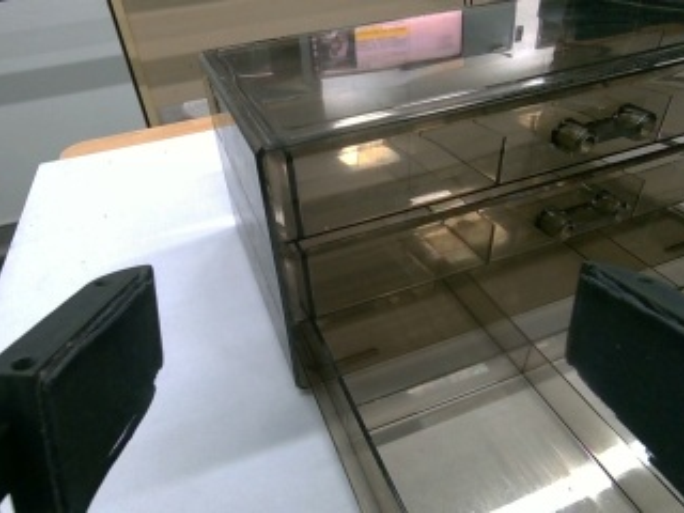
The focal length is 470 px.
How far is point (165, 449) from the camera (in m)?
0.170
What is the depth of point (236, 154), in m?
0.171
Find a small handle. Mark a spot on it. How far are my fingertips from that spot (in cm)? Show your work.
Where the fingertips would meet: pixel (352, 287), depth ~ 11.4 cm
Small handle: pixel (601, 127), depth ~ 15.6 cm
Ahead = object depth - fingertip depth = 15.6 - 11.4 = 4.2 cm
Right of the fingertips ~ 8.8 cm
Down from the fingertips ~ -5.1 cm
Straight-line distance = sqrt(ahead**2 + right**2 + down**2) = sqrt(4.2**2 + 8.8**2 + (-5.1)**2) = 11.0 cm
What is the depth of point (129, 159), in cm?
37.7
